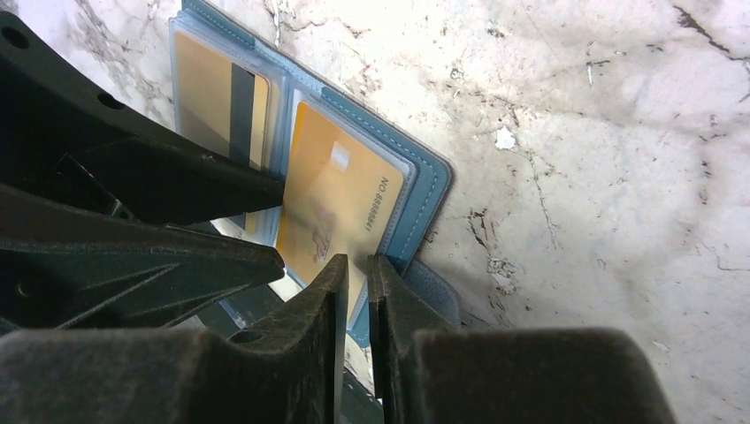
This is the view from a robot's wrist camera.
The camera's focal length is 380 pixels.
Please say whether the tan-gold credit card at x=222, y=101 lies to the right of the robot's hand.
no

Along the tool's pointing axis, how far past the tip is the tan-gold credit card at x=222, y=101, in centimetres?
Approx. 7.2 cm.

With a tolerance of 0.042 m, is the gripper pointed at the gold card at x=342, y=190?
yes

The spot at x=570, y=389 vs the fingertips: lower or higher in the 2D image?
Lower.

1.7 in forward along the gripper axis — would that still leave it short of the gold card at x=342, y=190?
no

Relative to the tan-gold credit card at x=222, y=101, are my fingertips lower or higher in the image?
Lower.

